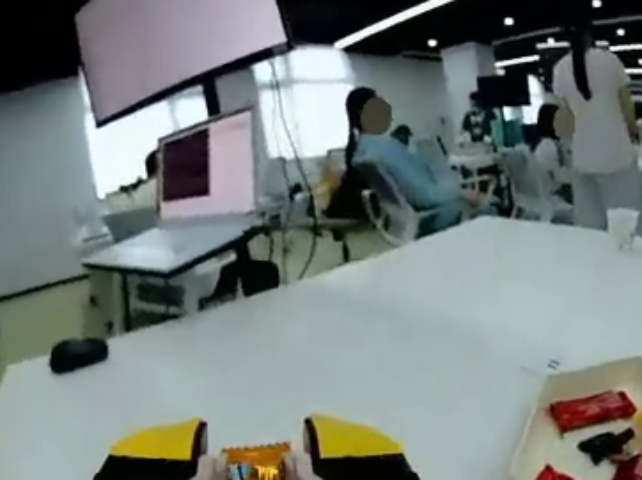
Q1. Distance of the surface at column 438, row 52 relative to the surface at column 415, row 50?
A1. approximately 52.1 centimeters

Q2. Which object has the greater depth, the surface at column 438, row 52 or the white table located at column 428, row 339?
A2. the surface at column 438, row 52

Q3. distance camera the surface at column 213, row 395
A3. approximately 37.0 centimeters

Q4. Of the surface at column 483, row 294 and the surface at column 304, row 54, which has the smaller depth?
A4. the surface at column 483, row 294

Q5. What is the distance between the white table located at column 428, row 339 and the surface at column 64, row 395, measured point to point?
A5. approximately 46.5 centimeters

